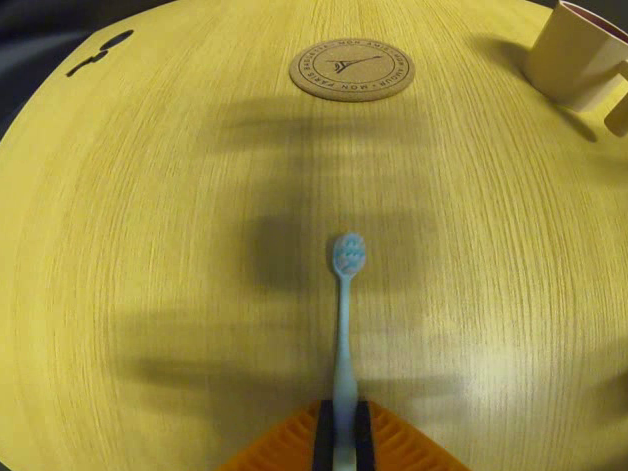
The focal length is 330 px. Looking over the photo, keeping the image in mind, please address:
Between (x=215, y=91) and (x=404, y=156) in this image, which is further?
(x=215, y=91)

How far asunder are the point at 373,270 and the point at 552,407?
13.6 cm

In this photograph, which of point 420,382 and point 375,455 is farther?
point 420,382

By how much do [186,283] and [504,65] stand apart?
30.8cm

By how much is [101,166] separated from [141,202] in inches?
2.66

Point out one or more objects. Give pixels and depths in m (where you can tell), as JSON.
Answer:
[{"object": "desk", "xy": [128, 254], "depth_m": 0.171}, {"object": "coaster", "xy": [353, 70], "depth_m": 0.208}, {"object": "toothbrush", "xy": [344, 323], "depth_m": 0.143}, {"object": "cup", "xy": [582, 55]}]

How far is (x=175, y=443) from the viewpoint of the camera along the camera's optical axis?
0.128 meters

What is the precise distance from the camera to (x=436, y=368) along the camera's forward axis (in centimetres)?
13.2

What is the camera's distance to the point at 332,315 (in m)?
0.147

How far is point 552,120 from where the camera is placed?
0.181 m

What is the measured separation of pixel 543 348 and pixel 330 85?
22.9 centimetres

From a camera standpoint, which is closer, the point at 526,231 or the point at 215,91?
the point at 526,231

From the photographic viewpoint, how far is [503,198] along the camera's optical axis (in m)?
0.161

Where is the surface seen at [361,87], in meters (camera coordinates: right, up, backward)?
(0.030, 0.118, -0.200)

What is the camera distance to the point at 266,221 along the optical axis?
168 mm

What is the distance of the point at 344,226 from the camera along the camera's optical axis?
0.163m

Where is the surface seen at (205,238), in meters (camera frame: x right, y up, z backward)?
(-0.059, -0.001, -0.169)

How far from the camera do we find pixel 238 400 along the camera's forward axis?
13.5 cm
